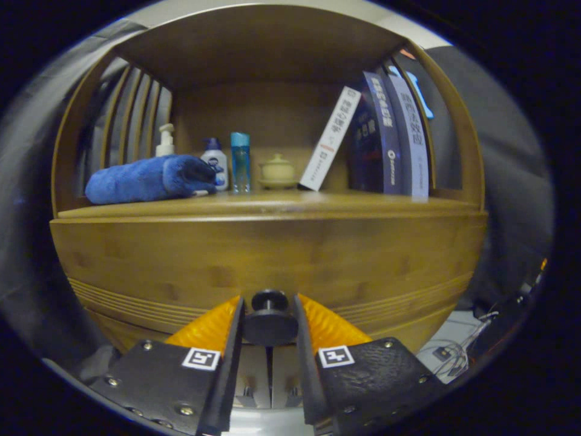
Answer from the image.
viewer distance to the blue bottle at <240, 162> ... 380 millimeters
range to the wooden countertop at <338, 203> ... 145 millimeters
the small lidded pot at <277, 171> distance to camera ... 368 millimeters
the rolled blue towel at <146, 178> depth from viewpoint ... 172 millimeters
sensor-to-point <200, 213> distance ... 133 millimeters
